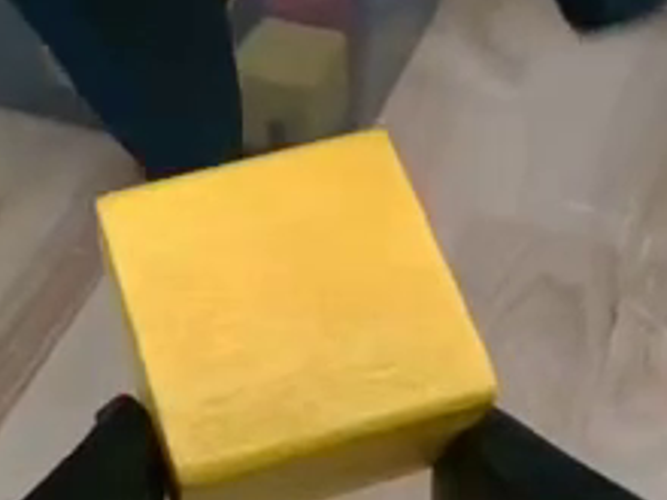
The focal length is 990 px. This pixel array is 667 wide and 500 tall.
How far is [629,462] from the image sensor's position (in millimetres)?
248

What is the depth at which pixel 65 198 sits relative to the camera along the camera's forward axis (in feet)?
1.032

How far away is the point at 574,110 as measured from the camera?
1.103 ft

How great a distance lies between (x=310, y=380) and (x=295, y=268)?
1.1 cm

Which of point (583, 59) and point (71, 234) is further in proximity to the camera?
point (583, 59)

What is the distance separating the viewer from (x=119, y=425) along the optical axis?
9.8 cm

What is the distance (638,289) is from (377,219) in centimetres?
20.5

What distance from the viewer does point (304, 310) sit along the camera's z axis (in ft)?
0.294

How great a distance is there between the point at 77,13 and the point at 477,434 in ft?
0.257

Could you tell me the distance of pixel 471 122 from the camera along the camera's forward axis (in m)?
0.333

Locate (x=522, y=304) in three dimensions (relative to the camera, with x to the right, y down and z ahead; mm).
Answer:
(51, 15, 281)

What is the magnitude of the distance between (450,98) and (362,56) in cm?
5.8

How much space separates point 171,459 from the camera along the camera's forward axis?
83mm

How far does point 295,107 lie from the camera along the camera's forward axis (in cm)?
29.5

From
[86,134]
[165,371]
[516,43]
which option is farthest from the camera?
[516,43]

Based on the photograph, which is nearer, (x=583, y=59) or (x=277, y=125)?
(x=277, y=125)

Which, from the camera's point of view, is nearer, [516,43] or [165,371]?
[165,371]

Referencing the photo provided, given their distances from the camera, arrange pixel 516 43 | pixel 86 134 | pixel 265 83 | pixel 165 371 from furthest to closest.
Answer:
pixel 516 43 → pixel 86 134 → pixel 265 83 → pixel 165 371

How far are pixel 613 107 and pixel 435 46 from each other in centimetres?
6.6

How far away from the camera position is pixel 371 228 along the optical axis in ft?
0.310

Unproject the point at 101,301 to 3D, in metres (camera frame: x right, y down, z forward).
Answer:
(-0.069, 0.015, 0.285)

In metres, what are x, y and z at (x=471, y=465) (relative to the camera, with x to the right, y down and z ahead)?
(0.012, 0.020, 0.092)

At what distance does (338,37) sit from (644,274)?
0.355 ft
